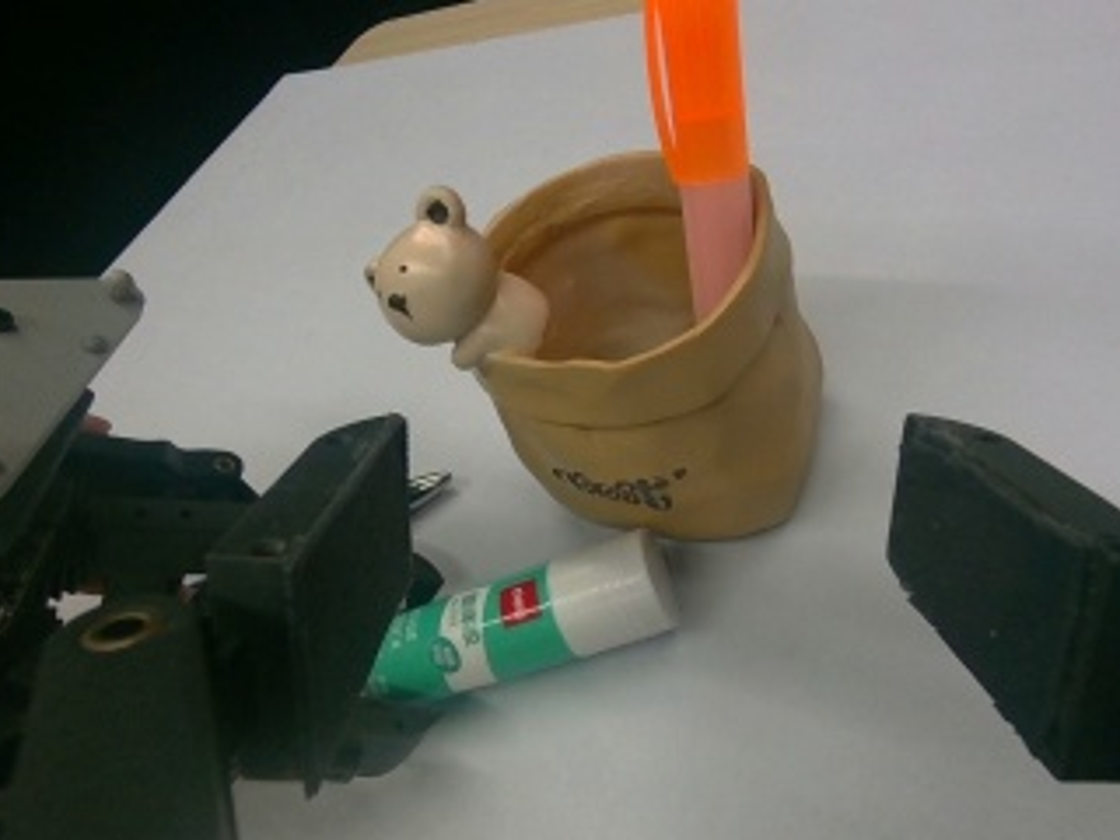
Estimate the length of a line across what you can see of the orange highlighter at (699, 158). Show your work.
Actual span ≈ 1.5 cm
Edge pixels: (665, 161), (745, 155)
Span in pixels = √((745 - 665)² + (161 - 155)²) = 80 px
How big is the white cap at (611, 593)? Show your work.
Actual span ≈ 2.8 cm
Edge pixels: (554, 612), (667, 575)
Span in pixels = √((667 - 554)² + (612 - 575)²) = 119 px
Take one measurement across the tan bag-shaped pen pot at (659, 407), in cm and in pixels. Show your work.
Actual span ≈ 8.7 cm
Edge pixels: (643, 525), (662, 165)
Span in pixels = √((662 - 643)² + (525 - 165)²) = 361 px
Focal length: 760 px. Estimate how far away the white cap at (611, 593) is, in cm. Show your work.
Depth = focal length × actual span / span in pixels = 760 × 2.8 / 119 = 17.9 cm
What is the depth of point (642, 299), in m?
0.22
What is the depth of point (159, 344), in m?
0.40
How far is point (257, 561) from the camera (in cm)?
6.5
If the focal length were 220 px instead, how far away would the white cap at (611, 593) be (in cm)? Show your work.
Depth = focal length × actual span / span in pixels = 220 × 2.8 / 119 = 5.2 cm
